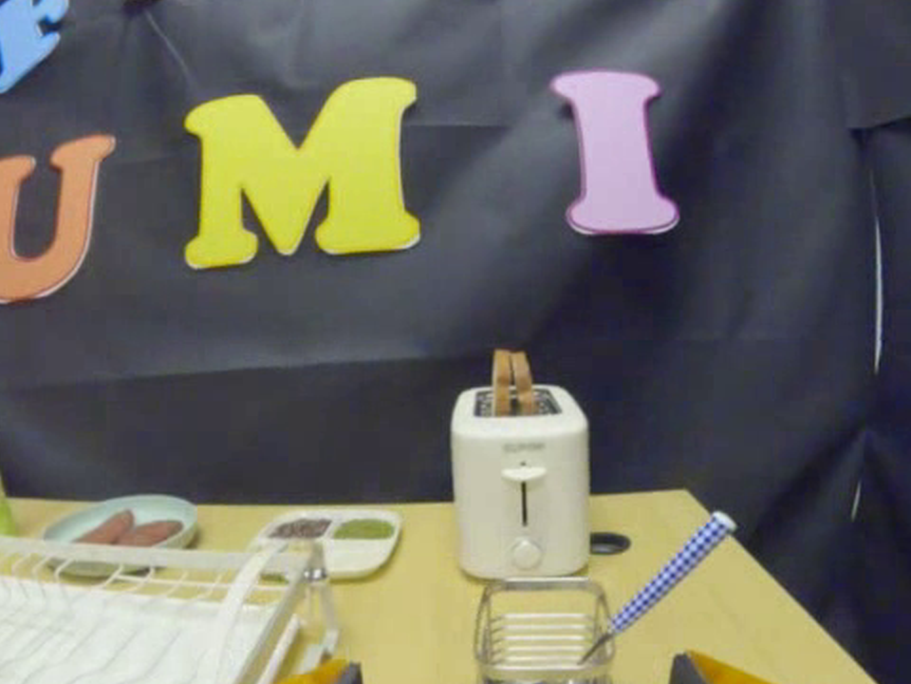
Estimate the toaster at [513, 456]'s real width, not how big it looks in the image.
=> About 116 millimeters
